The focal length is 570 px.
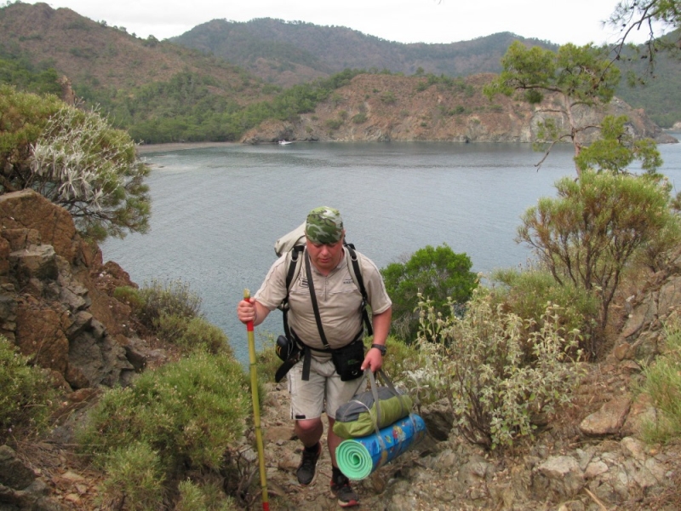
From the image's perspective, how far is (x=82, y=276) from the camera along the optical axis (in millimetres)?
6793

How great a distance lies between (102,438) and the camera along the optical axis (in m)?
3.64

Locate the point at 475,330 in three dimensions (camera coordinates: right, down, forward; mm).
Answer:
(952, 525, 4051)

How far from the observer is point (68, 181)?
36.6 ft

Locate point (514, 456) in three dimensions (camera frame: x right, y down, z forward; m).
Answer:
(1.14, 1.32, 3.78)

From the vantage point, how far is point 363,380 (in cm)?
397

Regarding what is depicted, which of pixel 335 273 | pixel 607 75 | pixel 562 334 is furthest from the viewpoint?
pixel 607 75

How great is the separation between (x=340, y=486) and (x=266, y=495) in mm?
526

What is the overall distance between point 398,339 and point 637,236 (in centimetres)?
941

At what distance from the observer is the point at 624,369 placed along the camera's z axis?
4.14 meters

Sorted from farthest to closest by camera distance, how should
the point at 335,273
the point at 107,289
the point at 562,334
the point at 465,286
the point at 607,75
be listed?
the point at 465,286
the point at 607,75
the point at 107,289
the point at 562,334
the point at 335,273

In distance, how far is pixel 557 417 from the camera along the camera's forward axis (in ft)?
12.4

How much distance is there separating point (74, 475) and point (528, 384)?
2904 mm

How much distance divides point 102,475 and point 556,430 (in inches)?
113

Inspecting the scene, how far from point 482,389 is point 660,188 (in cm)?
390

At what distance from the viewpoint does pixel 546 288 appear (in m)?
7.02

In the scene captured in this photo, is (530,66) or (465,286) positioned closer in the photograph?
(530,66)

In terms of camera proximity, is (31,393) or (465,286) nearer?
(31,393)

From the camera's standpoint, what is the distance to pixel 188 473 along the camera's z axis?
388 centimetres

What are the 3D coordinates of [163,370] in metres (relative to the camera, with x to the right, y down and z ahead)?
(-1.48, 0.97, 4.82)

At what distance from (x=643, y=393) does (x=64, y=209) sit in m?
6.16

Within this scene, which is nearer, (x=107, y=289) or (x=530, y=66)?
(x=107, y=289)

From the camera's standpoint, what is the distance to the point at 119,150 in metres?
13.2
